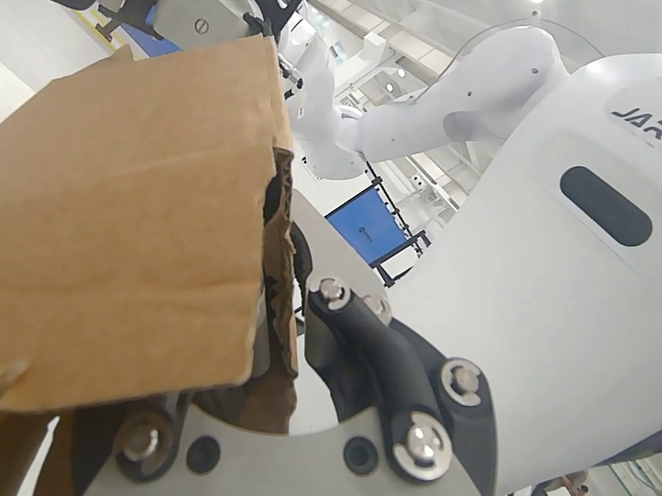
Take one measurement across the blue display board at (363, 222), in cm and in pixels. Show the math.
Actual size: about 72.3 cm
Edges: (350, 201), (385, 256)
Size in the image = sqrt((385 - 350)^2 + (256 - 201)^2) = 65 px
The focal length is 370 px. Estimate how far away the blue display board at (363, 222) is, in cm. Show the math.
Distance = focal length * actual size / size in the image = 370 * 72.3 / 65 = 411.6 cm
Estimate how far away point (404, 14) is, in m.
6.25
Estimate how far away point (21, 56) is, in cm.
170.7
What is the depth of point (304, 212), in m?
0.11
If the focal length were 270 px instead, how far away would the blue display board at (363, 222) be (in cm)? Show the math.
Distance = focal length * actual size / size in the image = 270 * 72.3 / 65 = 300.3 cm
